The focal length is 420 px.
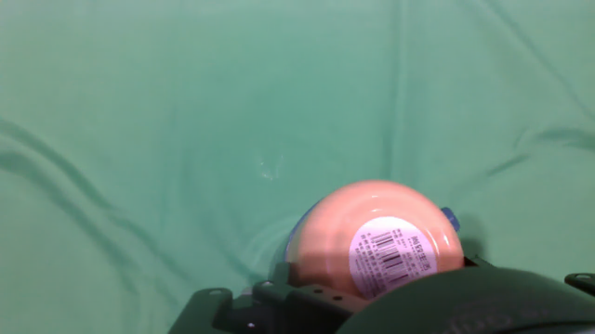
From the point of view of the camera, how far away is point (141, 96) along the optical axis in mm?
320

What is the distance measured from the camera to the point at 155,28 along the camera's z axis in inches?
12.84

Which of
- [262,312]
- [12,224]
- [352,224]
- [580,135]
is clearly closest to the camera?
[262,312]

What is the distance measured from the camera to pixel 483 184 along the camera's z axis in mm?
321

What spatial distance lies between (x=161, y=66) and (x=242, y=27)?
6.9 cm

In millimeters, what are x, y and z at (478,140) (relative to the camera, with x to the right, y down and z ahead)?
(134, -22, 324)

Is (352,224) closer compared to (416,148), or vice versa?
(352,224)

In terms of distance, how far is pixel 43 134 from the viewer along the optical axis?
31.3 cm

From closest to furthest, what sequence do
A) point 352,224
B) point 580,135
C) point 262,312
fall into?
1. point 262,312
2. point 352,224
3. point 580,135

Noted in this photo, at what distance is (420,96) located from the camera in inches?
12.86

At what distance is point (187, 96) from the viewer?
1.053 ft

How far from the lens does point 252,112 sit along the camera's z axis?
321 mm

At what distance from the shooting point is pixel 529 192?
0.322 m

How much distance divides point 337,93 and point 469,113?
0.339 feet

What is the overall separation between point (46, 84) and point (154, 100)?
8.1cm

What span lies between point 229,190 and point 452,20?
22.0 cm

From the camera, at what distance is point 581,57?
1.097 feet

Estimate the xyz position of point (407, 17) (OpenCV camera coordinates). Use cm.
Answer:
(8.2, -12.0, 33.4)

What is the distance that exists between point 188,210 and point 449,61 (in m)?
0.231

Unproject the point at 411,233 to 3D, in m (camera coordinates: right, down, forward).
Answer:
(0.046, 0.027, 0.178)

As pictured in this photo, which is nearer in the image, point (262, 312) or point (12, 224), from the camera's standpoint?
point (262, 312)

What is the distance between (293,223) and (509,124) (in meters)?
0.183
